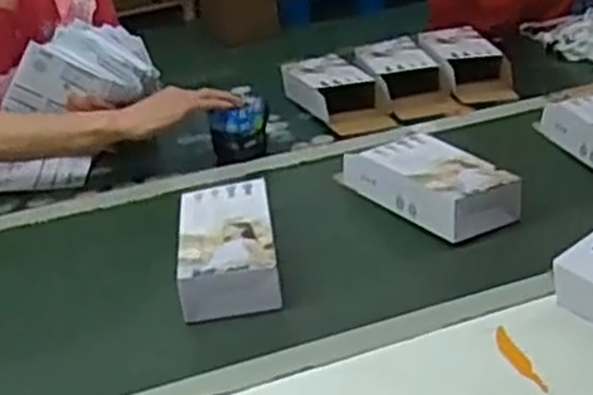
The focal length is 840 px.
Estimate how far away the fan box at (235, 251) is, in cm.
88.2
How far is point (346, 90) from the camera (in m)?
1.23
